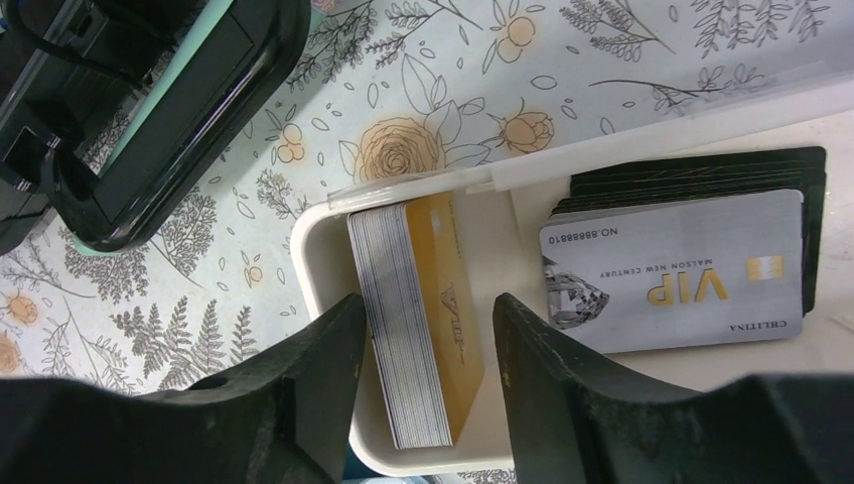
Ignoring left-right and up-down, how far ahead of the fingers along the approach axis is the silver VIP card @ 671,276 (centimeters)? Leave out the unit.

1.2

distance left right from fingers to the silver VIP card @ 671,276 (centimeters)?

8.9 to the right

